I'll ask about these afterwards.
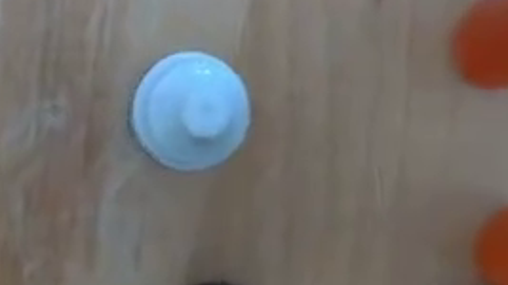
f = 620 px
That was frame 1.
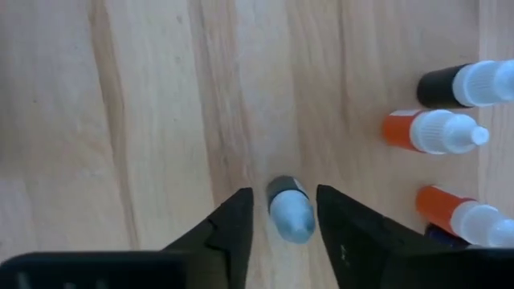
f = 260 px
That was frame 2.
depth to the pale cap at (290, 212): 93mm
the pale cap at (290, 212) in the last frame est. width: 15mm
